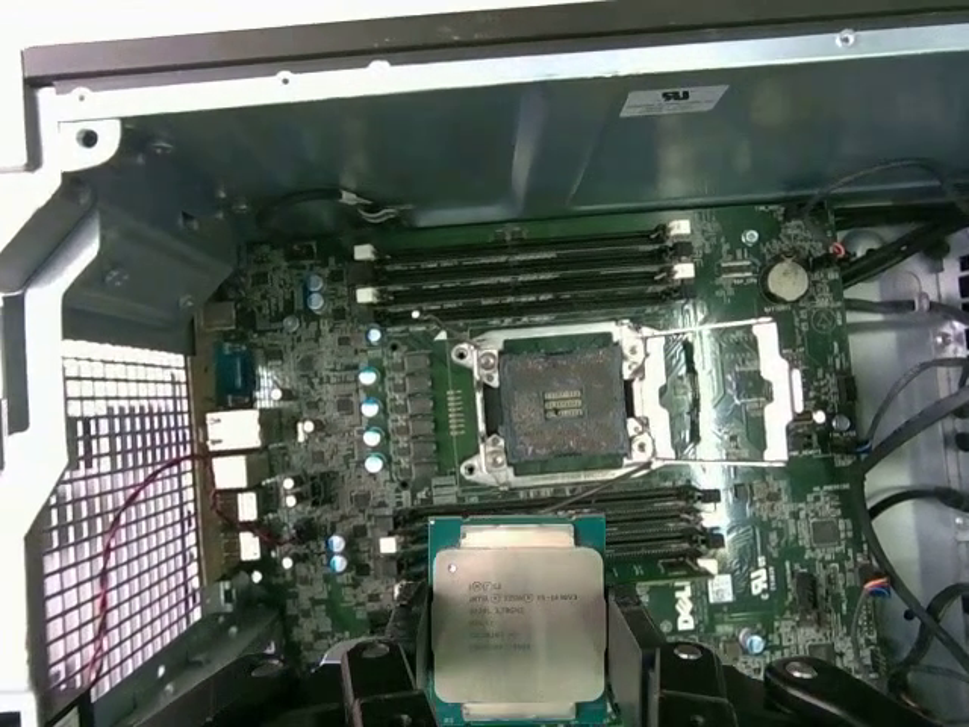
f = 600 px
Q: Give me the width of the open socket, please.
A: Roughly 71 mm.
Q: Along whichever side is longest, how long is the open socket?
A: About 138 mm, I think.
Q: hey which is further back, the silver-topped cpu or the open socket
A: The open socket is further.
